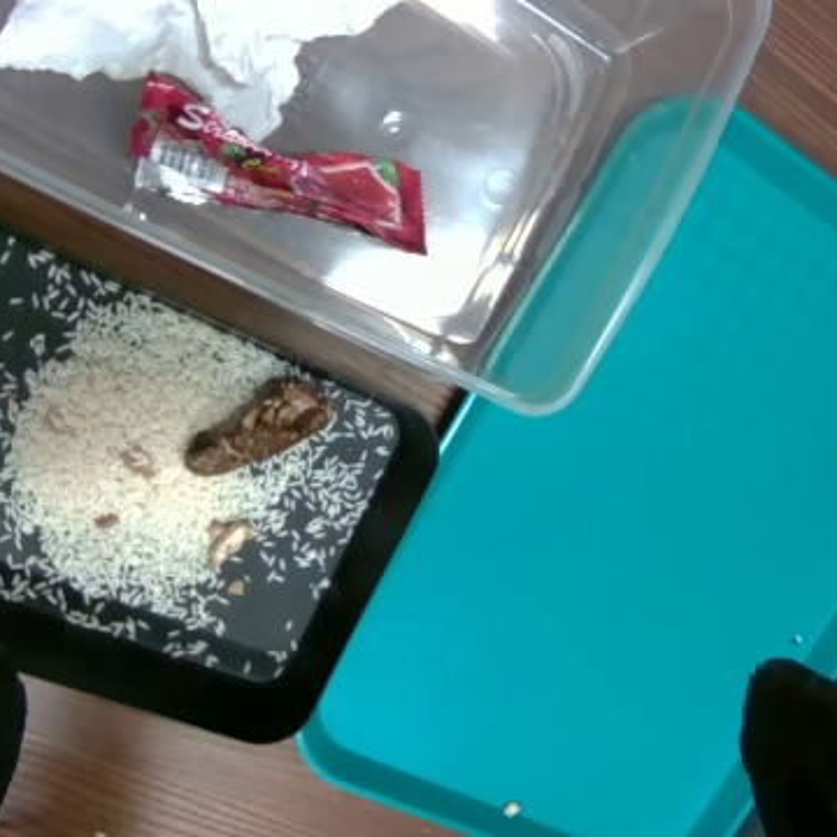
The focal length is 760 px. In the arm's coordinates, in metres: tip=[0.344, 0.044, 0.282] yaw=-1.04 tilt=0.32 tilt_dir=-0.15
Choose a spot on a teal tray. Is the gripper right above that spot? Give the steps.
Teal tray: at (670, 535)
Spot straight below the gripper: (264, 369)
Gap right in the picture ≈ 0.229 m
Gap up in the picture ≈ -0.101 m
Picture right, in the arm's axes = (cos(yaw), sin(yaw)) = (cos(-1.04), sin(-1.04)) = (0.506, -0.862)
Picture up, in the arm's axes = (-sin(yaw), cos(yaw)) = (0.862, 0.506)
Move = gap right × picture right + gap up × picture up = 0.229 × (0.506, -0.862) + (-0.101) × (0.862, 0.506) = (0.029, -0.249) m
Goal = tip + move = (0.344, 0.044) + (0.029, -0.249) = (0.373, -0.205) m
Distance to move = √(0.029² + (-0.249)²) = 0.251 m
Lined up (within 0.02 m)? 0.251 ≥ 0.02, so no
